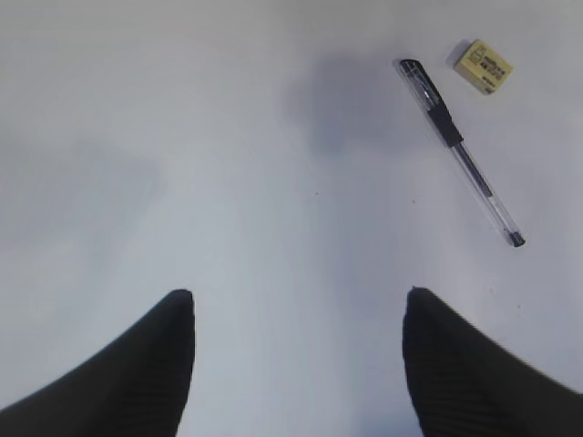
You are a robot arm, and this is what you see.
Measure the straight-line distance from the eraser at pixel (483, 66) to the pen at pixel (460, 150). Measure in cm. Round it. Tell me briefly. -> Approximately 6 cm.
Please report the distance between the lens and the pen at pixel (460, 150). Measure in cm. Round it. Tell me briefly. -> Depth: 31 cm.
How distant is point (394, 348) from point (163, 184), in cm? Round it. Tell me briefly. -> It comes to 19 cm.
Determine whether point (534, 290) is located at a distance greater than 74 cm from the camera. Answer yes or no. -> No.
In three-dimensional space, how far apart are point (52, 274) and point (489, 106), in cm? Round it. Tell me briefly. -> It's about 32 cm.
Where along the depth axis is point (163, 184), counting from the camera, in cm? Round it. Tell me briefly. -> It's roughly 30 cm from the lens.
